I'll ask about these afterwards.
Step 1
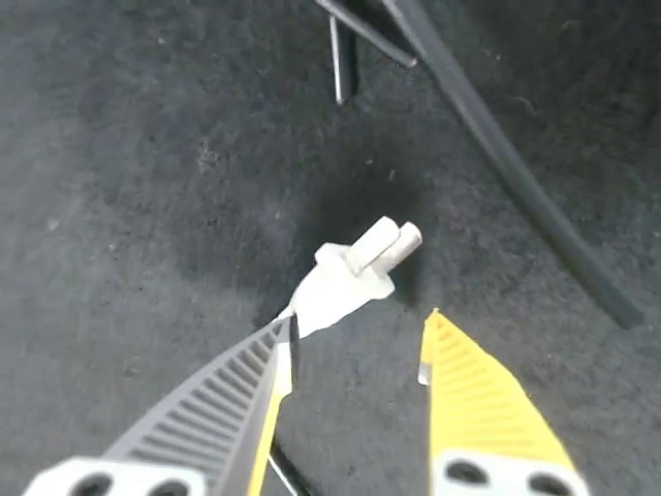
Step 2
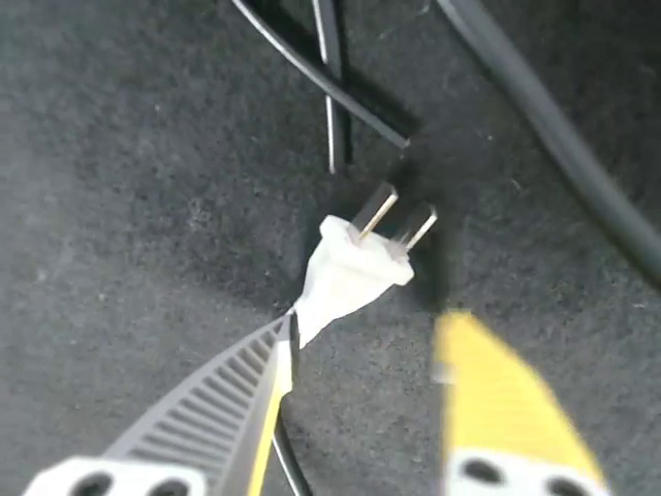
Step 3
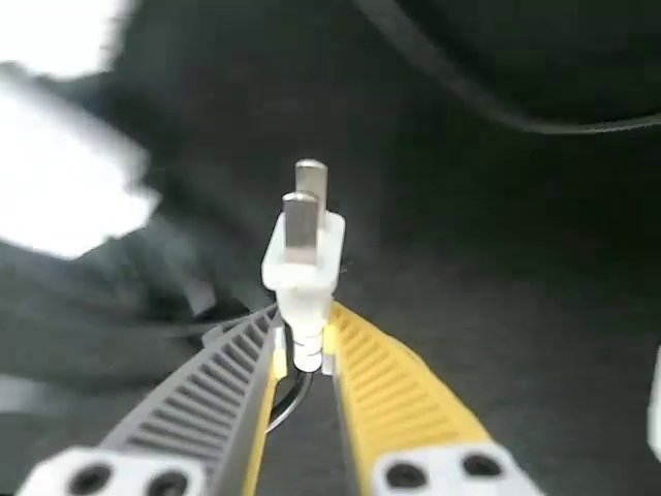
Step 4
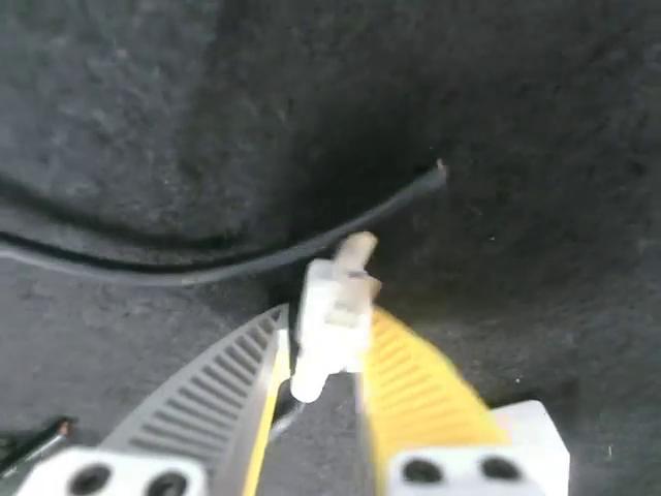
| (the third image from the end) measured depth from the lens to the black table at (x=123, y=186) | 0.109 meters |
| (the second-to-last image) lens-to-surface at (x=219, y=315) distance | 0.157 meters |
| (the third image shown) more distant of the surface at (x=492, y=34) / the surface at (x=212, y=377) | the surface at (x=492, y=34) |
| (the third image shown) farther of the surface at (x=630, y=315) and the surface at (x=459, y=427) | the surface at (x=630, y=315) |
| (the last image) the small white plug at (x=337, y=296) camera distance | 0.105 meters |
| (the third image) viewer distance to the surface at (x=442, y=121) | 0.129 meters |
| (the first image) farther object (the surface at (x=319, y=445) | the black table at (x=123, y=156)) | the surface at (x=319, y=445) |
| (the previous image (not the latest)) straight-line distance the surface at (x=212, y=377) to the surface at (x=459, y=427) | 0.048 meters |
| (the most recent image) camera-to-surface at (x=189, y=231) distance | 0.101 meters |
